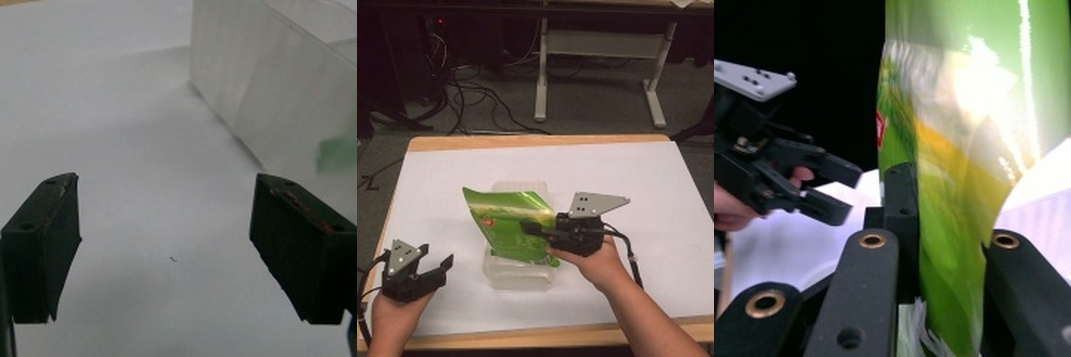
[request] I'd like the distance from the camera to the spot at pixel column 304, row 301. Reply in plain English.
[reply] Estimated at 84 millimetres.
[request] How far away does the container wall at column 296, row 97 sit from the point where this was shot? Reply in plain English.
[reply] 178 millimetres from the camera.
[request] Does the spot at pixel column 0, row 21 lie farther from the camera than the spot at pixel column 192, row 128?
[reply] yes
